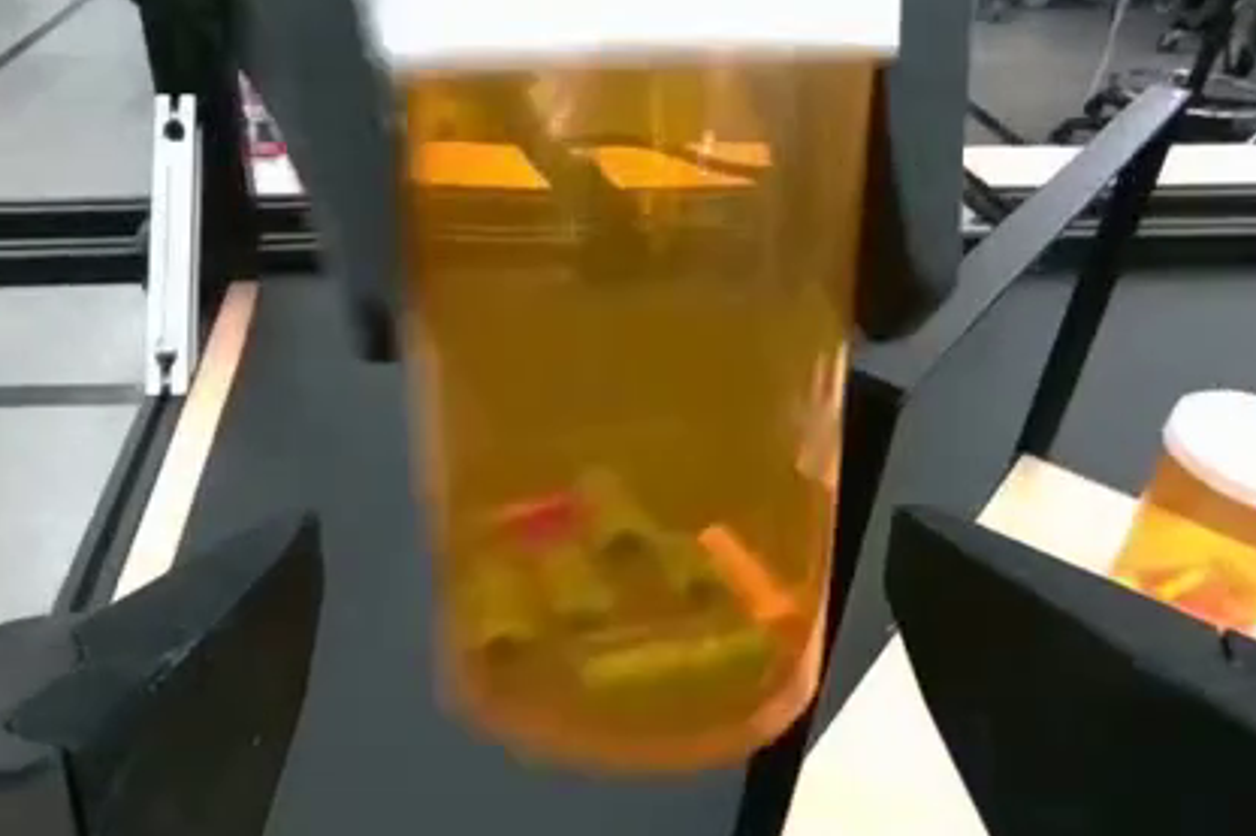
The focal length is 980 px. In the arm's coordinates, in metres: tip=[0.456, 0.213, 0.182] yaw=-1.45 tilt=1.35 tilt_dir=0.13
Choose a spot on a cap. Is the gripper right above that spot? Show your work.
Cap: at (632, 1)
Spot straight below the gripper: (605, 541)
Gap right in the image ~ -0.001 m
Gap up in the image ~ -0.008 m, after correcting for the viewing angle (in raw pixels, the point is above the landing spot)
Image right, in the arm's axes = (cos(yaw), sin(yaw)) = (cos(-1.45), sin(-1.45)) = (0.121, -0.993)
Image up, in the arm's axes = (-sin(yaw), cos(yaw)) = (0.993, 0.121)
Move = gap right * image right + gap up * image up = -0.001 * (0.121, -0.993) + (-0.008) * (0.993, 0.121) = (-0.008, 0.000) m
Target = tip + move = (0.456, 0.213) + (-0.008, 0.000) = (0.448, 0.213) m
Length of the move = sqrt((-0.008)**2 + 0.000**2) = 0.008 m
Lined up (within 0.02 m)? 0.008 < 0.02, so yes
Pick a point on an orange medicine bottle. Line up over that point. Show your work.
Orange medicine bottle: at (641, 402)
Spot straight below the gripper: (605, 541)
Gap right in the image ~ 0.000 m
Gap up in the image ~ -0.013 m, after correcting for the viewing angle (in raw pixels, the point is above the landing spot)
Image right, in the arm's axes = (cos(yaw), sin(yaw)) = (cos(-1.45), sin(-1.45)) = (0.121, -0.993)
Image up, in the arm's axes = (-sin(yaw), cos(yaw)) = (0.993, 0.121)
Move = gap right * image right + gap up * image up = 0.000 * (0.121, -0.993) + (-0.013) * (0.993, 0.121) = (-0.013, -0.002) m
Target = tip + move = (0.456, 0.213) + (-0.013, -0.002) = (0.443, 0.211) m
Length of the move = sqrt((-0.013)**2 + (-0.002)**2) = 0.013 m
Lined up to begin with (within 0.02 m)? 0.013 < 0.02, so yes
